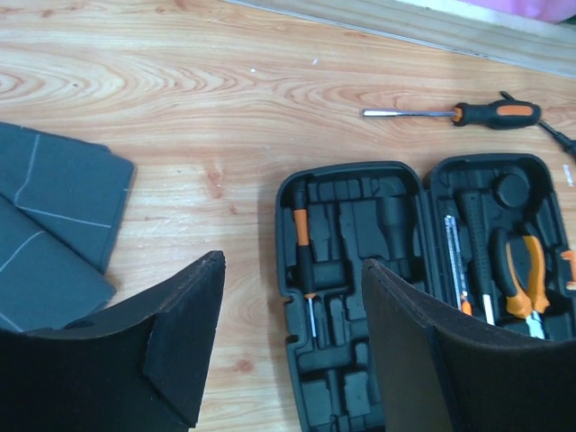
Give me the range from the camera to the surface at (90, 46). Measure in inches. It's about 12.4 inches away.
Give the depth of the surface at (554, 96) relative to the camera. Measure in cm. The surface at (554, 96) sits about 41.1 centimeters away.
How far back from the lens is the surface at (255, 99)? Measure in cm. About 34.1 centimeters.
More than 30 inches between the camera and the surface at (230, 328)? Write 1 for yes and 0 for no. 0
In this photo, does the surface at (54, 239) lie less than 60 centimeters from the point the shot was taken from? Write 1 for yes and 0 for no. 1
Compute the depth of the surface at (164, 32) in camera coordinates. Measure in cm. I'd say 32.9 centimeters.
